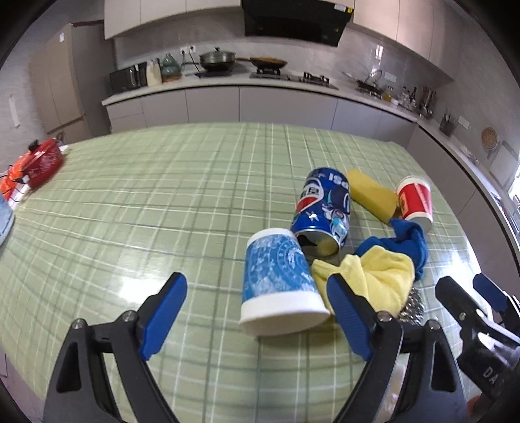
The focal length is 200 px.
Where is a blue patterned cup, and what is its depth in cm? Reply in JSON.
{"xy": [282, 301], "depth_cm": 12.8}
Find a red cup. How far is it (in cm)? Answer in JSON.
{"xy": [414, 193], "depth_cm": 23.4}
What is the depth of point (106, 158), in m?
0.369
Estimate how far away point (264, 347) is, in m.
0.159
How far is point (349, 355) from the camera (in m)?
0.149
